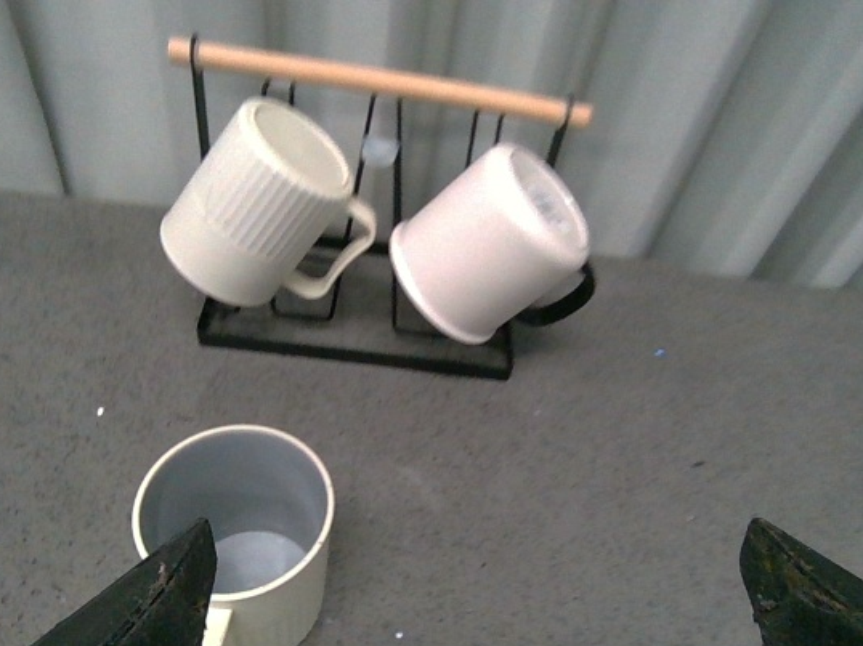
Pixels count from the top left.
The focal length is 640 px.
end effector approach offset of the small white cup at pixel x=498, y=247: 26.9 cm
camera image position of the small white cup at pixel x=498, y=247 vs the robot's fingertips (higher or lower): higher
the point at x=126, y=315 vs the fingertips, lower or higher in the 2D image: higher
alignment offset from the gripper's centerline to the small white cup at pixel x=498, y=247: right by 3.7 cm / down by 3.7 cm
